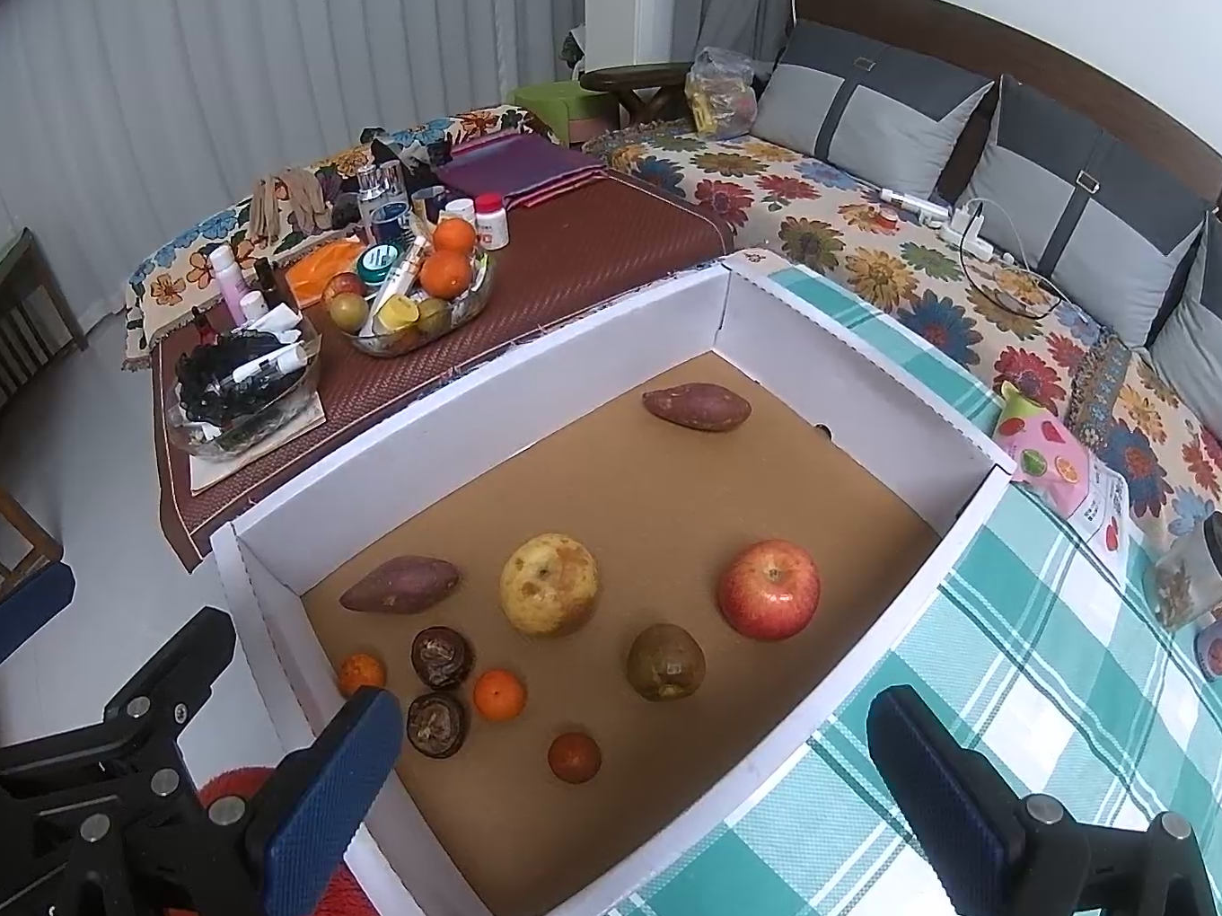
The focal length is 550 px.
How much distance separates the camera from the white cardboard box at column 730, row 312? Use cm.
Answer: Roughly 49 centimeters.
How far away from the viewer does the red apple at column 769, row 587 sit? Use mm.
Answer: Roughly 339 millimeters.
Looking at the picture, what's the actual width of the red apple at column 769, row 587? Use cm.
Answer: Roughly 7 centimeters.
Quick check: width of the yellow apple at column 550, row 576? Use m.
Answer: Roughly 0.06 meters.
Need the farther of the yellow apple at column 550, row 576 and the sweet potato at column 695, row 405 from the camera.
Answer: The sweet potato.
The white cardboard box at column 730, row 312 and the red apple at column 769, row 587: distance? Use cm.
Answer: Roughly 29 centimeters.
